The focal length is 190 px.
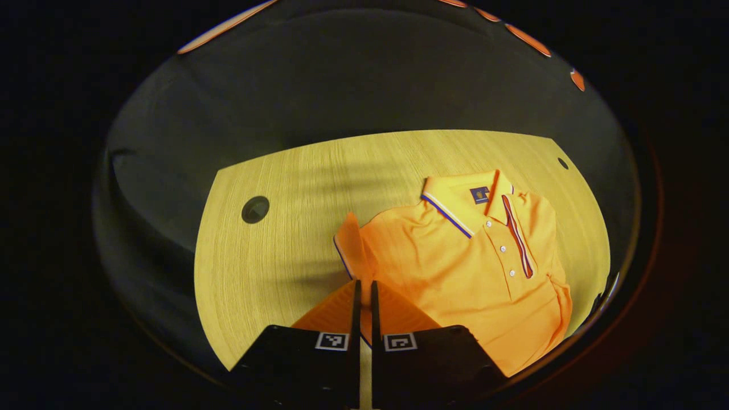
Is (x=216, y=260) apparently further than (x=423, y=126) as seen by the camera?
No

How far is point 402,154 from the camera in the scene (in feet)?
1.091

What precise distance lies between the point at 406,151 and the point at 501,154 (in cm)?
24.2

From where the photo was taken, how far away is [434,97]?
0.915 feet

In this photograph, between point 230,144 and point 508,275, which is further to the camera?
point 230,144

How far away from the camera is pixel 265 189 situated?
305mm

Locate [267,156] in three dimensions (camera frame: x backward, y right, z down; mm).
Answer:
(-352, -215, -132)

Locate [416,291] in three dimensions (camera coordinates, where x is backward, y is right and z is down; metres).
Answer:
(-0.199, 0.065, 0.117)

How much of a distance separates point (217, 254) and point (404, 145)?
1.419 ft

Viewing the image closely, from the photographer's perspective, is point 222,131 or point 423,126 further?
point 423,126

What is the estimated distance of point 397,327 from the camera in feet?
0.250

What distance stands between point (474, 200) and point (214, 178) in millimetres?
578

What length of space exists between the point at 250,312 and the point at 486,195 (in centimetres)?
43.4

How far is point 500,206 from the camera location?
24.0 centimetres

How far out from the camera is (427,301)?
189 mm

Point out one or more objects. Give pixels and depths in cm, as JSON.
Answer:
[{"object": "orange polo shirt", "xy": [479, 274], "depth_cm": 19.9}, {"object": "wooden table", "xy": [273, 268], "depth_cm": 22.7}]

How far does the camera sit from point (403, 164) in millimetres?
319

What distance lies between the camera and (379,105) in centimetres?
29.3
